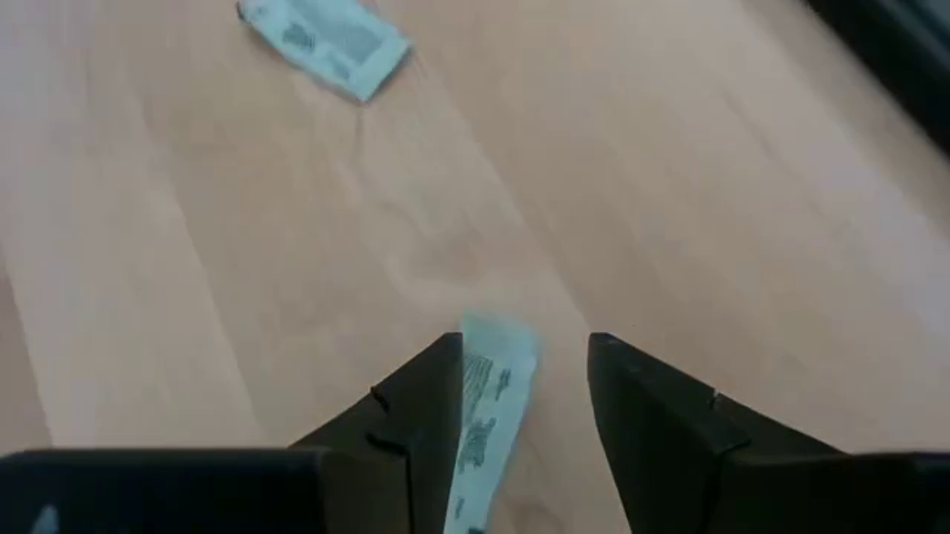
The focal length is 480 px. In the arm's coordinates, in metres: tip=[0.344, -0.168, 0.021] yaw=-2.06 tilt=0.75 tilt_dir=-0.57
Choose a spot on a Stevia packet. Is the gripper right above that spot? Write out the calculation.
Stevia packet: at (487, 399)
Where the gripper would land: (505, 371)
Offset right in the image: about -0.005 m
Offset up in the image: about -0.007 m
Image right, in the arm's axes = (cos(yaw), sin(yaw)) = (cos(-2.06), sin(-2.06)) = (-0.470, -0.883)
Image up, in the arm's axes = (-sin(yaw), cos(yaw)) = (0.883, -0.470)
Move = offset right * image right + offset up * image up = -0.005 * (-0.470, -0.883) + (-0.007) * (0.883, -0.470) = (-0.004, 0.008) m
Goal = tip + move = (0.344, -0.168) + (-0.004, 0.008) = (0.340, -0.160) m
Length of the move = sqrt((-0.004)^2 + 0.008^2) = 0.009 m
Lined up (within 0.02 m)? 0.009 < 0.02, so yes
